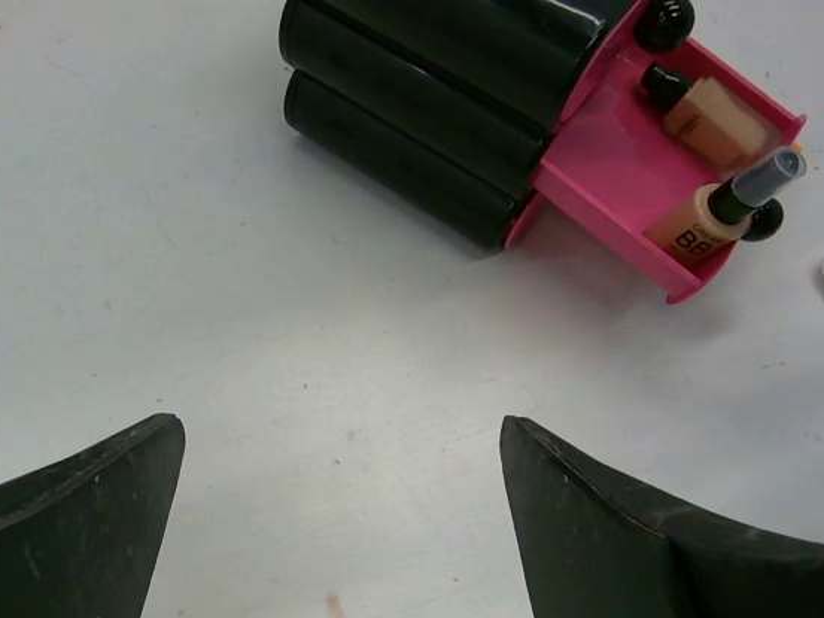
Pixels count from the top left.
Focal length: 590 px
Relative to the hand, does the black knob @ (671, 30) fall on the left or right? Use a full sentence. Compared with the jaws, the black knob @ (671, 30) is off to the right.
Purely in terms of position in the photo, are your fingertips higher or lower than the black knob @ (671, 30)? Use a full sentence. The fingertips are lower in the photo.
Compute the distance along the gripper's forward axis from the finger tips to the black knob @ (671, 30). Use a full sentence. The along-axis distance from the fingertips to the black knob @ (671, 30) works out to 26.5 centimeters.
